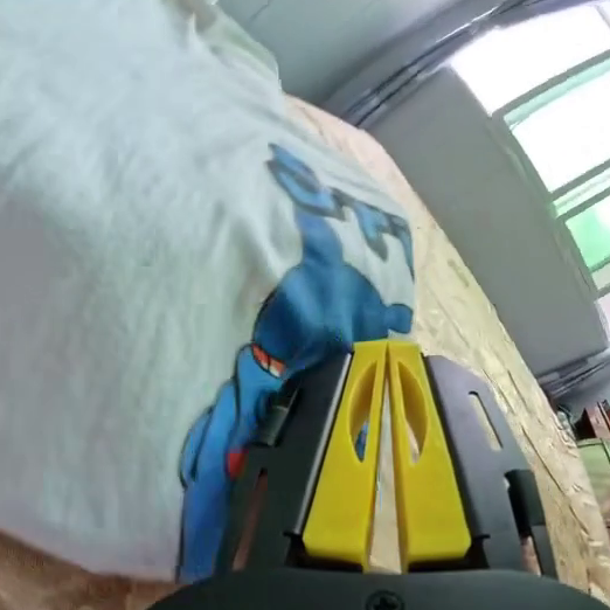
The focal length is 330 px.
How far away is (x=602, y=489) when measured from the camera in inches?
83.02

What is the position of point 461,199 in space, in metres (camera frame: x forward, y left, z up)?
(3.927, -1.968, 1.452)

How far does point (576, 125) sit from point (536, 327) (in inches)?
113.71

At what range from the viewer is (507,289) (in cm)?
395.3

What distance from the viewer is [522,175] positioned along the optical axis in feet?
11.410

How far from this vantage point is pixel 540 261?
12.049 ft

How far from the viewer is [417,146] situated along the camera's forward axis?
3954 mm

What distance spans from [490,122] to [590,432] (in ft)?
13.864

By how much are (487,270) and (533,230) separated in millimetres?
835

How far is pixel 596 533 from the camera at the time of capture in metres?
1.584

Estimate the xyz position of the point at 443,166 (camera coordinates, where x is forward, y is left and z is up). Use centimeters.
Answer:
(389.4, -170.4, 186.4)

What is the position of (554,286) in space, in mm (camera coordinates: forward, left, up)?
(3660, -3346, 360)

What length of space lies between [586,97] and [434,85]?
6.549ft

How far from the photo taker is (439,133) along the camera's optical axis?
3.771 metres

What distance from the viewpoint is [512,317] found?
4.002 m

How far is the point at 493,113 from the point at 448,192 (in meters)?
1.206

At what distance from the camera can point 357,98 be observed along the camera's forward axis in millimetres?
4093

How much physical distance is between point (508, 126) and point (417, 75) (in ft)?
4.332
